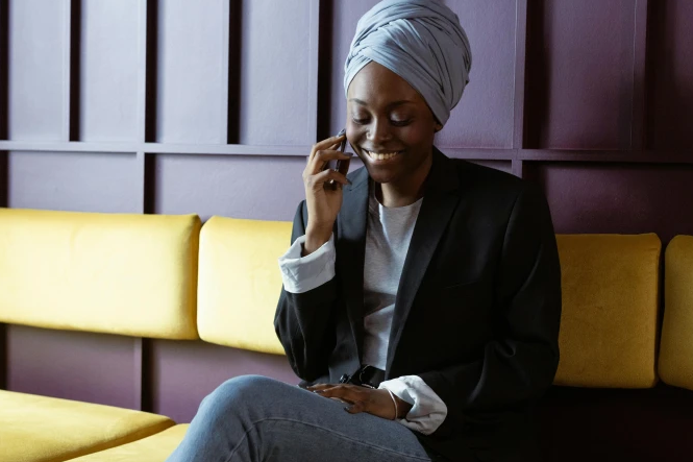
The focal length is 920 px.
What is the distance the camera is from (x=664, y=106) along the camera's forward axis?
2.22 m

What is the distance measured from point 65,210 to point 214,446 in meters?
1.69

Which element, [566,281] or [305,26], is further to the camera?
[305,26]

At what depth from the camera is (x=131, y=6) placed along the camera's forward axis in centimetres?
283

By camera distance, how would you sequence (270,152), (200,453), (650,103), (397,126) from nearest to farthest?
(200,453) → (397,126) → (650,103) → (270,152)

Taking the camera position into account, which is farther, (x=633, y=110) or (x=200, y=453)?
(x=633, y=110)

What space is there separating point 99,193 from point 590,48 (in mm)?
1571

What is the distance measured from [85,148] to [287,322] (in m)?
1.22

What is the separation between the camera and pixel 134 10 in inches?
111

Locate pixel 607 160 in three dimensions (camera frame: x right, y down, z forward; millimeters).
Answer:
(630, -171, 2232)

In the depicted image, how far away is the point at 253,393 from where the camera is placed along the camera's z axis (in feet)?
5.18

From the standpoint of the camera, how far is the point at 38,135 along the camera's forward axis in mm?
3031

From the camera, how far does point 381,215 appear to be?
79.3 inches

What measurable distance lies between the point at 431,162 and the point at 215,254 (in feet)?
2.53

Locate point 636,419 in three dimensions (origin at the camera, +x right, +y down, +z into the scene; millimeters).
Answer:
(704, 458, 2244)

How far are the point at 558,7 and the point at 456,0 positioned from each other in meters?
0.27

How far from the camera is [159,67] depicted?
282cm

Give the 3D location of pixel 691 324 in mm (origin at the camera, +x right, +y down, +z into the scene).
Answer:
(749, 204, 2007)

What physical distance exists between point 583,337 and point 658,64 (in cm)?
69

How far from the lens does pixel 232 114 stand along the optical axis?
2.72 m

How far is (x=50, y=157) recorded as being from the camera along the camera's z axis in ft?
9.87

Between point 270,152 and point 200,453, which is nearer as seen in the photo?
point 200,453

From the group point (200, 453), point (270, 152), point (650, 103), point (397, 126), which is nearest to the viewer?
point (200, 453)
